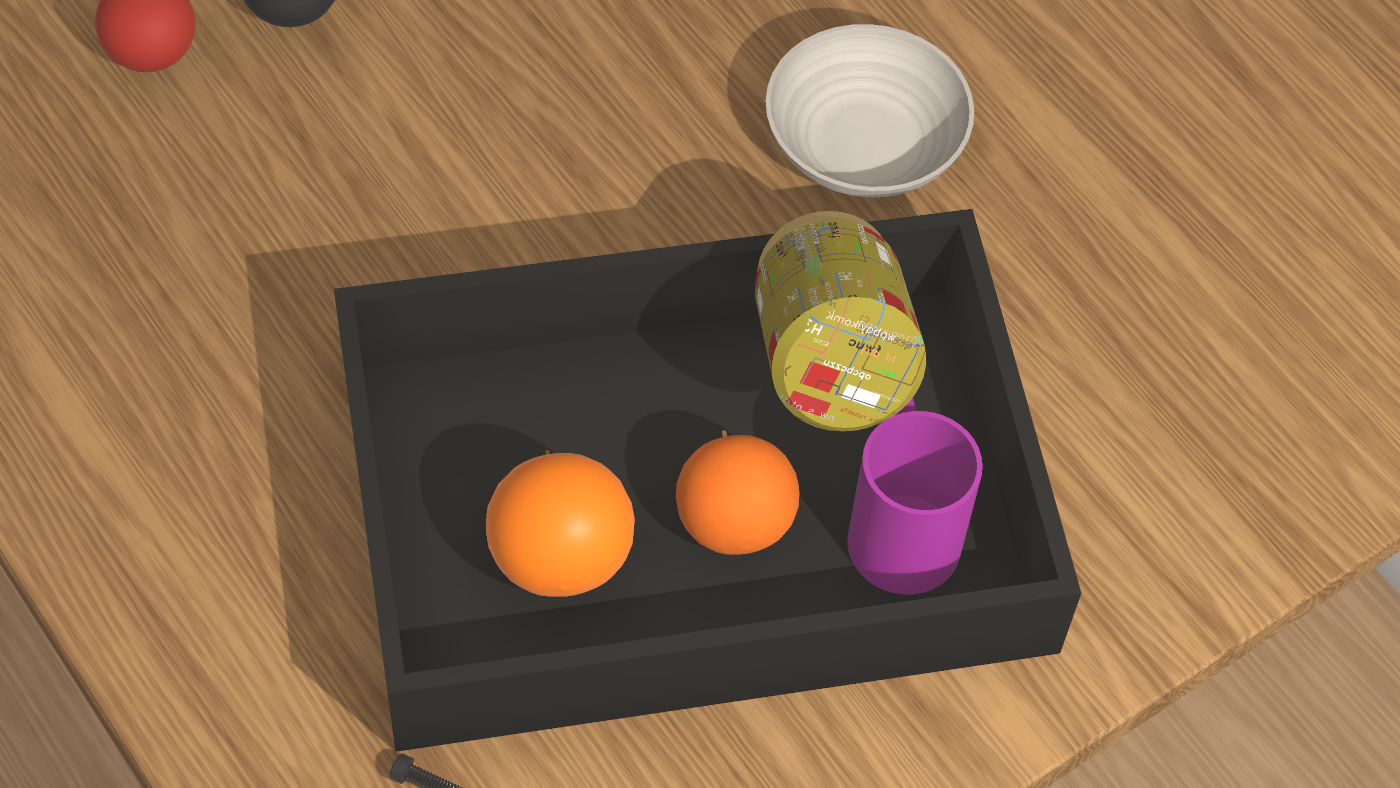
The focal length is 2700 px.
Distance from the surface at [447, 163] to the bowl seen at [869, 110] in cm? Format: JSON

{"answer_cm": 27}

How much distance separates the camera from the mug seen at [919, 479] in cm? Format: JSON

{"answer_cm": 156}

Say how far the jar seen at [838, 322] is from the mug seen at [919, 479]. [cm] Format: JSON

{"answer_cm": 14}

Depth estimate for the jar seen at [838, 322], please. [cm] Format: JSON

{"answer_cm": 146}

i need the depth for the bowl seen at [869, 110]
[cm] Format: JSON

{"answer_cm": 173}

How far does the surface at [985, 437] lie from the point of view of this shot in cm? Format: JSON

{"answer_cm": 161}

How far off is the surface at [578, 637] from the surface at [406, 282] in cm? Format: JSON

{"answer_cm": 23}

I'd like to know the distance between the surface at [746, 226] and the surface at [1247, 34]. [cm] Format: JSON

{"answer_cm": 37}

